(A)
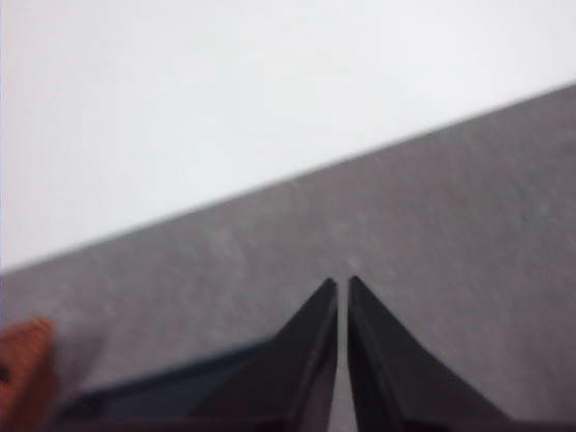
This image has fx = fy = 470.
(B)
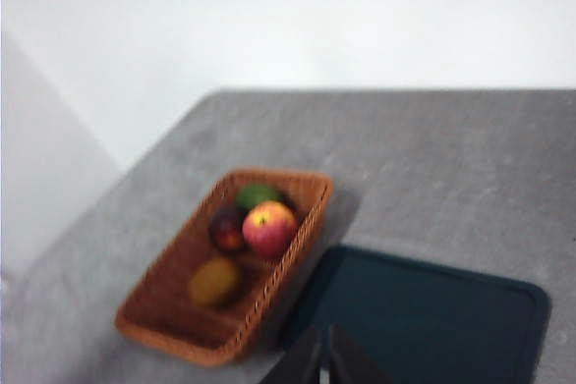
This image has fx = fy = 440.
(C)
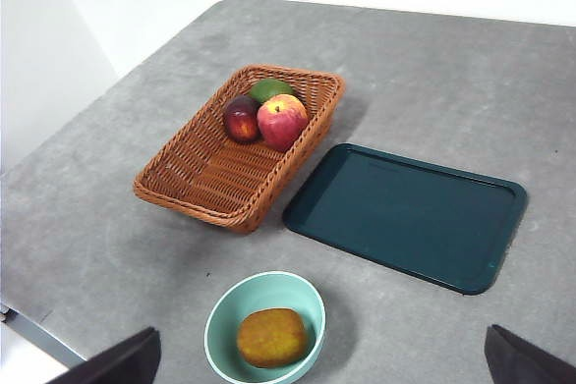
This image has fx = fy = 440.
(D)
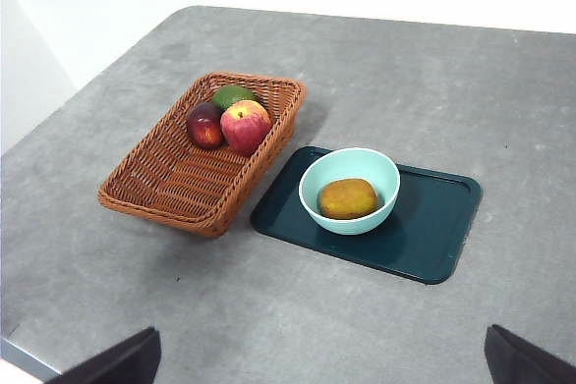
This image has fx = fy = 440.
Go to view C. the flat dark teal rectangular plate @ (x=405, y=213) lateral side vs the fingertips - Right.
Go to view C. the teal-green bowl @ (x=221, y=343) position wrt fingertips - Left: 4in, down: 7in, forward: 10in.
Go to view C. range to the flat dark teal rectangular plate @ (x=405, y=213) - 21in.
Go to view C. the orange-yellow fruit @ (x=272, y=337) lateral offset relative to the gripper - Left: 2in.
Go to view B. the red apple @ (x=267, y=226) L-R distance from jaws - Left: 3in.
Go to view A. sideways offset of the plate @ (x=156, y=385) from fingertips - Left: 7in.
